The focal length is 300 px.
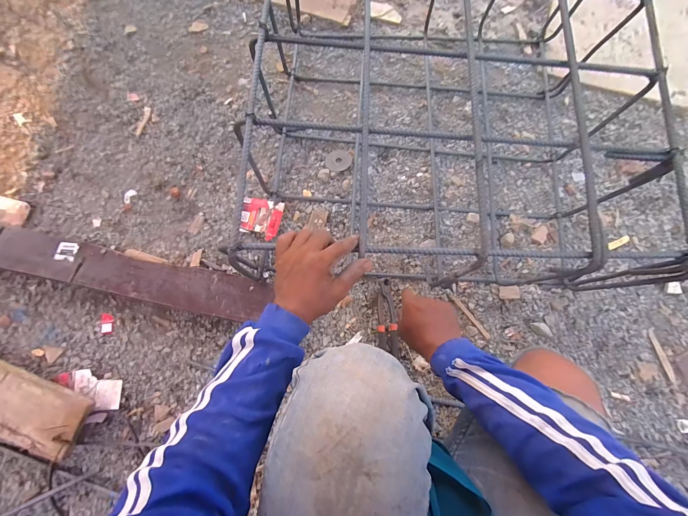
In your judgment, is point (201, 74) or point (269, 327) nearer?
point (269, 327)

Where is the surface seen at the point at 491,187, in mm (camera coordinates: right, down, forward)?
(356, -169, 724)

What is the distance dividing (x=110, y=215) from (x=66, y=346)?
11.56 inches

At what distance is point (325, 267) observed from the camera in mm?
366

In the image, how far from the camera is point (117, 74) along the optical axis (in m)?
0.784

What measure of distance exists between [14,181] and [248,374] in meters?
0.836

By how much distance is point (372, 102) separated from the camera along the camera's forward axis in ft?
2.588

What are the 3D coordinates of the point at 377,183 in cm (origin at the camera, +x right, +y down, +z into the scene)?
(8.1, -18.0, 72.8)

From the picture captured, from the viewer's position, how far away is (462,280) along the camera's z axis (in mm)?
679

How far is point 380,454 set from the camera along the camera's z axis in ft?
0.748

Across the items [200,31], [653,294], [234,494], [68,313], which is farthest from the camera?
[200,31]

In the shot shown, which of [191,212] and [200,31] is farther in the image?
[200,31]

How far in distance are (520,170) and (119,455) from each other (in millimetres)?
1064

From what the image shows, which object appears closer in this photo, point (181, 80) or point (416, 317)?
point (416, 317)

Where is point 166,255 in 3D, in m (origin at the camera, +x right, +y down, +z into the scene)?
(-0.395, -0.006, 0.669)

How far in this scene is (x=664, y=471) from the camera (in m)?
0.601

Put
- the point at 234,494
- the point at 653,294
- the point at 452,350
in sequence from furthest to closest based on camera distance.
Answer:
1. the point at 653,294
2. the point at 452,350
3. the point at 234,494

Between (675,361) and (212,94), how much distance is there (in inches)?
48.80

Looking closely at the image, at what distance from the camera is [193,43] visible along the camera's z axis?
2.632ft

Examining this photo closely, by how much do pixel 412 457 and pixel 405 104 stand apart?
778 mm

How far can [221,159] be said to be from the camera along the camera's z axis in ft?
2.404

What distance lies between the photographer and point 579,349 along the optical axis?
0.653 meters

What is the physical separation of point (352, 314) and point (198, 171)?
0.504 m
